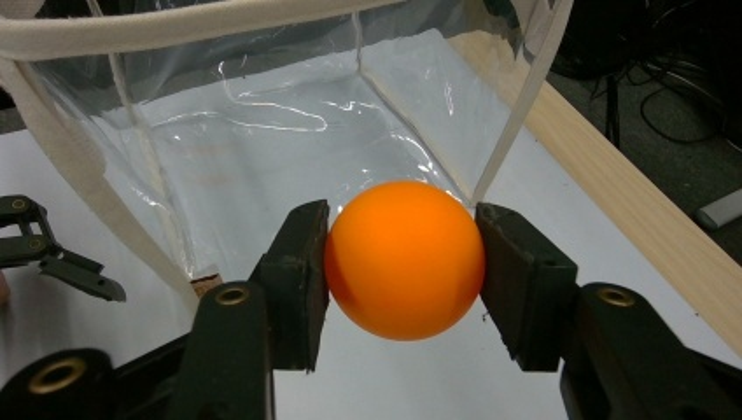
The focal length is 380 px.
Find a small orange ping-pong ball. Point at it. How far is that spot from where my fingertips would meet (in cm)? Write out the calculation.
Where the fingertips would meet: pixel (400, 231), depth ≈ 11.2 cm
Small orange ping-pong ball: pixel (403, 249), depth ≈ 8.3 cm
Forward = object depth - fingertip depth = 8.3 - 11.2 = -2.9 cm
Right of the fingertips ≈ -0.2 cm
Down from the fingertips ≈ 0.2 cm
Distance = √(forward² + right² + down²) = √((-2.9)² + (-0.2)² + 0.2²) = 2.9 cm
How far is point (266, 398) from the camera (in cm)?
4.9
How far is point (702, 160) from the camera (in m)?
1.27
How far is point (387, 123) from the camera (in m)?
0.39
